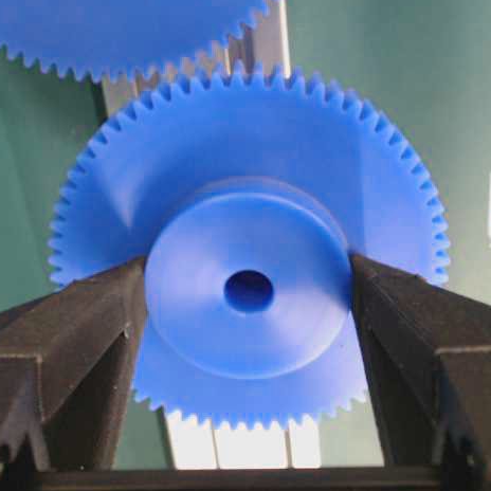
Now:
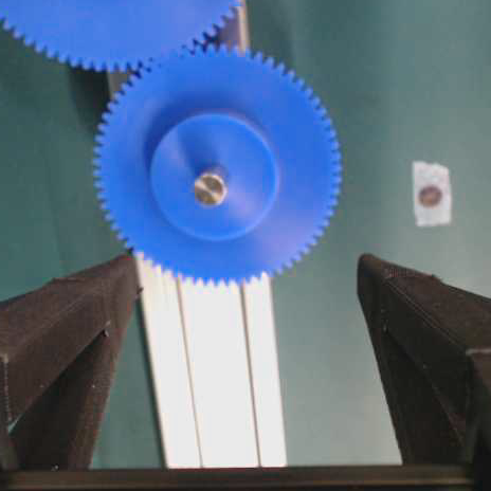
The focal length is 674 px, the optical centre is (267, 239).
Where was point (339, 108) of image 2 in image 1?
[398, 110]
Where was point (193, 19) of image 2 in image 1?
[217, 17]
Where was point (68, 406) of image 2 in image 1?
on the gripper
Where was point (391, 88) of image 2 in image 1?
[465, 83]
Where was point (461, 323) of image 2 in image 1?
on the gripper
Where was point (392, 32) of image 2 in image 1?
[469, 11]
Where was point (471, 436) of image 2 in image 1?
on the gripper
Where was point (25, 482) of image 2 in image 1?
on the gripper
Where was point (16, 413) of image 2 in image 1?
on the gripper
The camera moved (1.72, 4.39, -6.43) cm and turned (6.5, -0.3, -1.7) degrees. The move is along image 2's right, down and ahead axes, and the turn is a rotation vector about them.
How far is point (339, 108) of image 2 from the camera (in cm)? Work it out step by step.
Same point in image 1: (398, 110)
Lens distortion: small
Corrected for the turn = (398, 110) rotated by (-6.5, 0.3, 1.7) degrees = (402, 192)
Disparity in y = 192 − 108 = 84 px
Pixels from centre = 192 − 239 = -47 px
Depth = (focal length × move down − pixels from centre × move ahead) ÷ disparity = (674 × 4.39 − (-47) × (-6.43)) ÷ 84 = (2958.86 − 302.21) ÷ 84 = 2656.65 ÷ 84 = 31.6 cm
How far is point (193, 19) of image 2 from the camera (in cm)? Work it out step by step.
Same point in image 1: (217, 17)
Lens distortion: small
Corrected for the turn = (217, 17) rotated by (-6.5, 0.3, 1.7) degrees = (227, 98)
Disparity in y = 98 − 19 = 79 px
Pixels from centre = 98 − 239 = -141 px
Depth = (focal length × move down − pixels from centre × move ahead) ÷ disparity = (674 × 4.39 − (-141) × (-6.43)) ÷ 79 = (2958.86 − 906.63) ÷ 79 = 2052.23 ÷ 79 = 26.0 cm
